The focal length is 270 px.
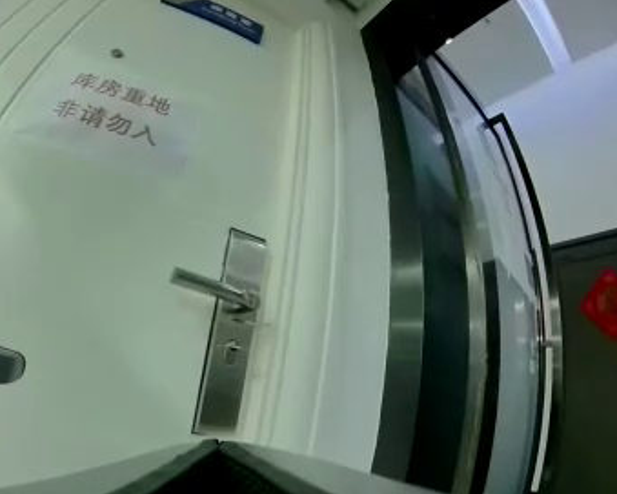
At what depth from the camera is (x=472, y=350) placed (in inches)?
24.98

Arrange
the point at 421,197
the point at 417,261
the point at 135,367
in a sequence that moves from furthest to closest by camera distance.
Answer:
the point at 421,197 > the point at 417,261 > the point at 135,367

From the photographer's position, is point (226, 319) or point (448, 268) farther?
point (448, 268)

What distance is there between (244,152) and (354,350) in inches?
17.00

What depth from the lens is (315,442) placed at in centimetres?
38.7

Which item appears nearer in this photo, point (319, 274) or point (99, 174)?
point (99, 174)

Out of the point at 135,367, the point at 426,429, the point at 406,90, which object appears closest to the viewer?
the point at 135,367

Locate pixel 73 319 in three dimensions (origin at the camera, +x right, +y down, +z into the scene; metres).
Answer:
(-0.298, 0.082, 0.260)

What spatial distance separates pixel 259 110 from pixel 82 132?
0.373 metres

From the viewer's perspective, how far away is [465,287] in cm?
71.5

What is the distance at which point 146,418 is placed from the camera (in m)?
0.276

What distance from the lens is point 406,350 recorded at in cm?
54.6

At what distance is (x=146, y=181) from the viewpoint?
0.391m

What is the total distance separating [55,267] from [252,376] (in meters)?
0.333

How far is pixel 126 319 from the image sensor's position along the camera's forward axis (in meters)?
0.306

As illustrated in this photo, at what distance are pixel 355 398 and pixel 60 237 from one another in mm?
560

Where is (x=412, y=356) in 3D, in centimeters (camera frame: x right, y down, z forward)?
(21.6, 20.5, 53.5)

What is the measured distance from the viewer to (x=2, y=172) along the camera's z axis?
0.806ft

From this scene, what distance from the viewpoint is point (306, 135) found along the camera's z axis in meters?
0.614

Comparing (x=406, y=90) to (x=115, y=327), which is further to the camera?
(x=406, y=90)

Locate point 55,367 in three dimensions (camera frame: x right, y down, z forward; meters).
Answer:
(-0.310, 0.139, 0.223)

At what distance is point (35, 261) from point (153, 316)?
185 millimetres

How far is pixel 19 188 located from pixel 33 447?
368 mm
